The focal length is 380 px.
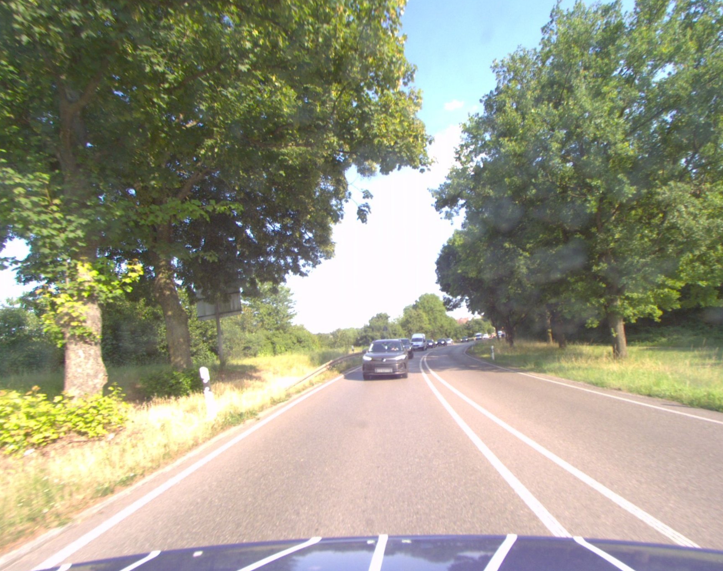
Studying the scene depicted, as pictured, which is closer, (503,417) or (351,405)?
(503,417)

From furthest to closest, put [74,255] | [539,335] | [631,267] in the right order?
[539,335] > [631,267] > [74,255]

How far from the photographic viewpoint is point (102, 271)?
21.4ft

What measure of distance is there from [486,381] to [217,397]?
9339 millimetres

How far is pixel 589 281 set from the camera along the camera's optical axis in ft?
56.9

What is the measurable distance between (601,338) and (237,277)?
44.6m

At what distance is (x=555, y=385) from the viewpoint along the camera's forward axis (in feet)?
38.9

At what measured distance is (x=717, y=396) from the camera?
805 cm

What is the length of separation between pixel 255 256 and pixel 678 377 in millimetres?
14536

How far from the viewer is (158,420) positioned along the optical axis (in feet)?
23.5

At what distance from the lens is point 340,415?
334 inches

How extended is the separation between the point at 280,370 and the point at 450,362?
11590 mm

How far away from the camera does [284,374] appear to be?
17.0 m

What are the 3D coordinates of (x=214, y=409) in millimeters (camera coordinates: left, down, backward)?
(3316, 2822, -8460)

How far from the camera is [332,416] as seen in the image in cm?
841

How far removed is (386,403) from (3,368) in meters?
17.5

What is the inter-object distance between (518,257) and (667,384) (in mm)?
14415

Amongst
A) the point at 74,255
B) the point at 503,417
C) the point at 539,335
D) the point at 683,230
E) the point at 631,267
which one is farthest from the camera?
the point at 539,335

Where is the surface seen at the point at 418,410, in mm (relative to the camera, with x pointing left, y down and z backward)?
(-1351, 2935, -8523)

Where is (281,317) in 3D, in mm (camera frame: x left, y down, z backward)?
(8331, 3563, -40529)

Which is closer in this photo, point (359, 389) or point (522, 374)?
point (359, 389)

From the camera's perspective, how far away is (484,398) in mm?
9893

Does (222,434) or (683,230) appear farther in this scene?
(683,230)
